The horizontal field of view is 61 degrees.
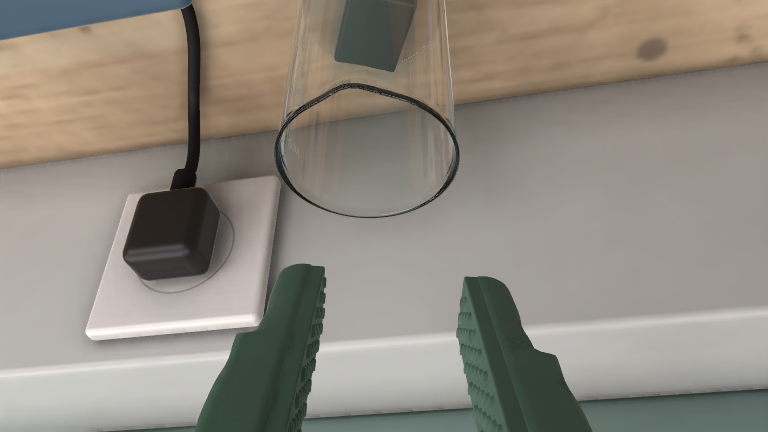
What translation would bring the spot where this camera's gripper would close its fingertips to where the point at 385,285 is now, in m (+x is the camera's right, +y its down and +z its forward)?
(-0.001, 0.009, 0.122)

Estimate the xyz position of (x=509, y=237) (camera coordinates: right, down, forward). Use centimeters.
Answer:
(5.6, 1.0, 29.1)

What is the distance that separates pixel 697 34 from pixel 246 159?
238 mm

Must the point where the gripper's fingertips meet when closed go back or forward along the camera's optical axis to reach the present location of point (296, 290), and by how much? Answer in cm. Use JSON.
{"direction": "back", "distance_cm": 2.0}

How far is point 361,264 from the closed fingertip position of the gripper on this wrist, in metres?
0.131

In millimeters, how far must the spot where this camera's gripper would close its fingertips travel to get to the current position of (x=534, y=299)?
120

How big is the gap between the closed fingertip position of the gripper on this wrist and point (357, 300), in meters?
0.122

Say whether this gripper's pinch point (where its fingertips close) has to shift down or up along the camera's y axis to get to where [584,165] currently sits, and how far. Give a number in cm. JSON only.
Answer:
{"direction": "up", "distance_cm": 4.6}

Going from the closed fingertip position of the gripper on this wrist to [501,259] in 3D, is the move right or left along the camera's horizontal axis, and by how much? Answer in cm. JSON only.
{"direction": "right", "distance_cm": 4.9}

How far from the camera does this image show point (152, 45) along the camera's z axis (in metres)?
0.322

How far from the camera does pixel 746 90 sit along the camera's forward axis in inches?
12.37

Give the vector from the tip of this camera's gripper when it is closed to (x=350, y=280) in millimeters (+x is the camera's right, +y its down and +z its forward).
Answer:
(-17, 8, 127)

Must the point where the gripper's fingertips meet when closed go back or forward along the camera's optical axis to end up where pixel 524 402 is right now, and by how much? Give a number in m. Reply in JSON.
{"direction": "back", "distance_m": 0.056}

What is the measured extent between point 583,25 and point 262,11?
0.502 ft

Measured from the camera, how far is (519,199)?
0.302m

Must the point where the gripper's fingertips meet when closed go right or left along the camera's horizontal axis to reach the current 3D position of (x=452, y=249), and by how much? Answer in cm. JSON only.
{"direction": "right", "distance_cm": 2.9}

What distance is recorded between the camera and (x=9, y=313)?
32.2cm

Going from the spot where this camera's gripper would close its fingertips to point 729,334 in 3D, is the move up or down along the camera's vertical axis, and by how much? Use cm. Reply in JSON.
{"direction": "down", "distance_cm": 2.6}

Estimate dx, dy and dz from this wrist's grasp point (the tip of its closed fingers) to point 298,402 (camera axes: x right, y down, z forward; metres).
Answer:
(-0.017, 0.010, -0.056)

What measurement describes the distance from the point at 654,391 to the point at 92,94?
12.75 inches
